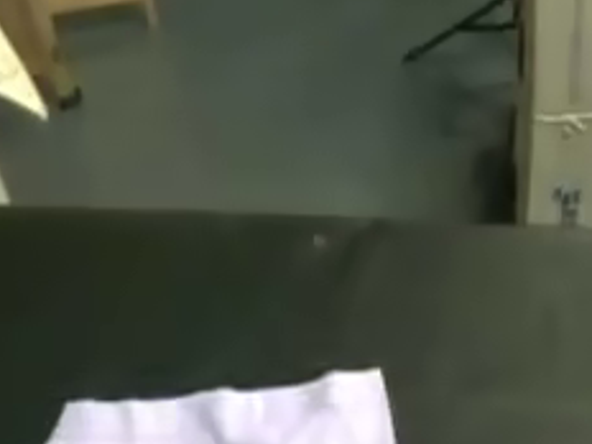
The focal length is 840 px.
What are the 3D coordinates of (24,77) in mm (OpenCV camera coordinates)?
(-395, -206, 1282)

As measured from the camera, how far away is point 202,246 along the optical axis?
442 millimetres

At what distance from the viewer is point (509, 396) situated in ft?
1.11

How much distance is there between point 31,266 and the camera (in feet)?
1.46

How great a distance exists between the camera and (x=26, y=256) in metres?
0.45

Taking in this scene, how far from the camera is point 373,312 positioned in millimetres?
388

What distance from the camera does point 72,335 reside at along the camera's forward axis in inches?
15.86

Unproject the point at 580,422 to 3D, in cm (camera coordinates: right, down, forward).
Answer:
(11.4, 8.0, 32.5)

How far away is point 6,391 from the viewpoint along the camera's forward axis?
1.248 feet

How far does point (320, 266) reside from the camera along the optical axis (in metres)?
0.42

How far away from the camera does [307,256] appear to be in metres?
0.43

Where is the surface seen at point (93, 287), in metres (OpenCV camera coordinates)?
(-0.102, 0.034, 0.429)
